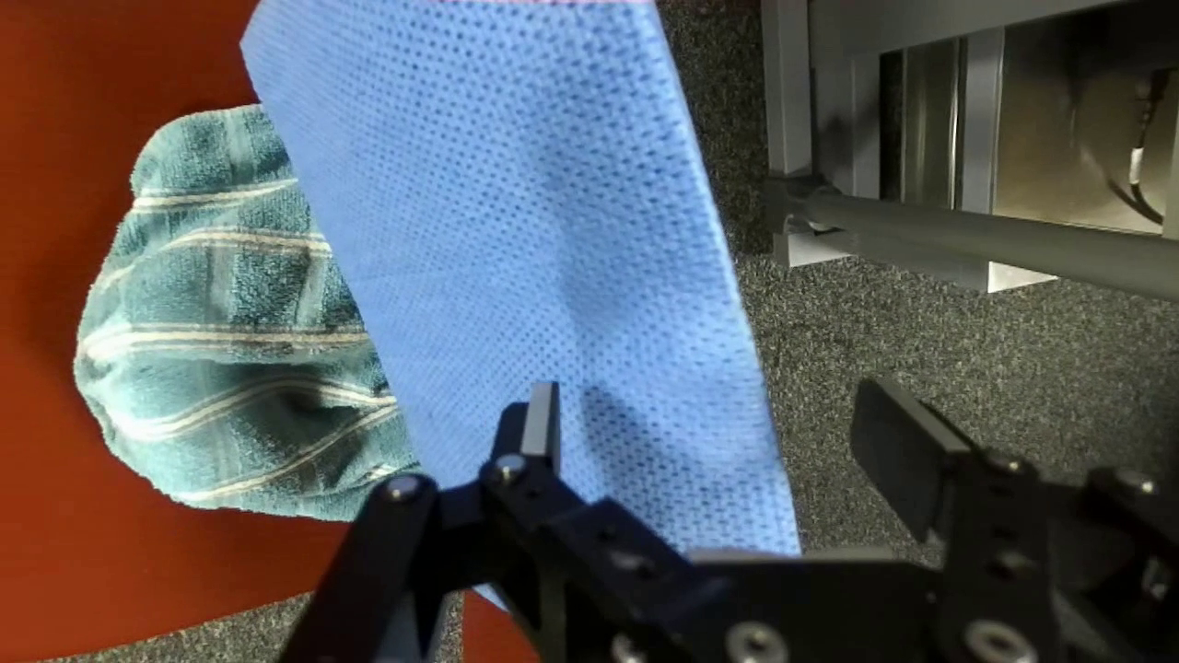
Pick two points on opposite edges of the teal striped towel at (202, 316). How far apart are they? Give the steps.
Actual size ≈ 25.4 cm
Opposite edges: (134, 165), (294, 517)
Size in the image = √((294 − 134)² + (517 − 165)²) = 387 px
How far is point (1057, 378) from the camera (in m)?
1.151
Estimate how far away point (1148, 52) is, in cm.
57.5
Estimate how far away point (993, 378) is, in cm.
112.3
